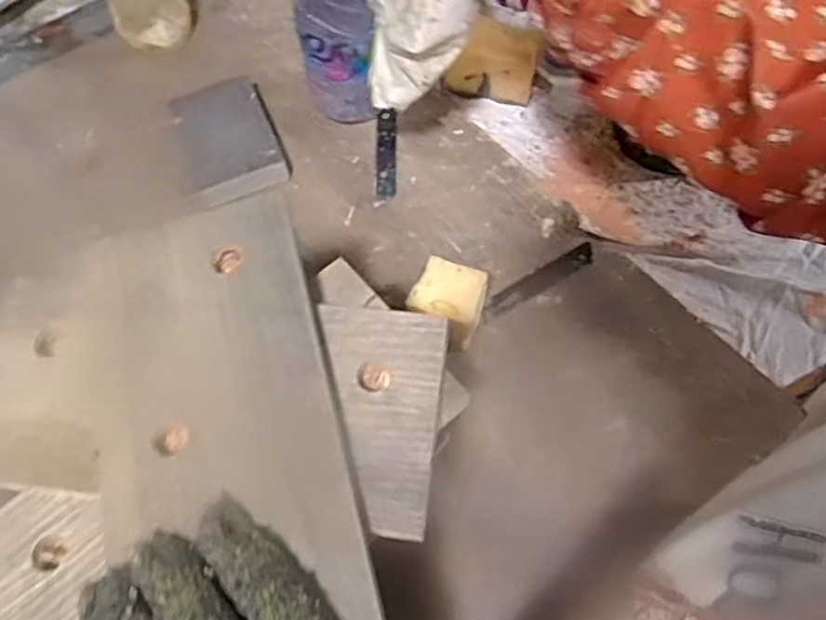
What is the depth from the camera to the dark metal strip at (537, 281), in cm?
52.6
